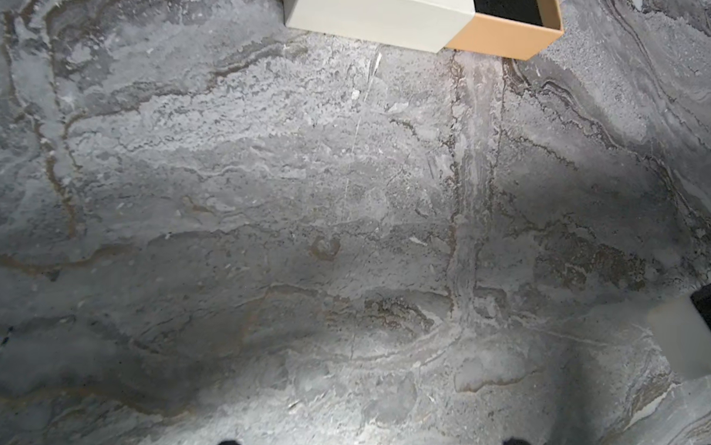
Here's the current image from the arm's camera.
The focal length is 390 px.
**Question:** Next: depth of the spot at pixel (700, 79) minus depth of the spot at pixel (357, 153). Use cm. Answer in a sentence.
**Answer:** Behind the spot at pixel (357, 153), at a greater camera distance, sits the spot at pixel (700, 79), by 17.9 cm.

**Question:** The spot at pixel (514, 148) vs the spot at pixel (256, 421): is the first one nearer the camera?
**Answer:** no

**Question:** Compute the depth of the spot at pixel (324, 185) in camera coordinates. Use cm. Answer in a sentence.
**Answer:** The estimated depth of the spot at pixel (324, 185) from the camera is 19.5 cm.

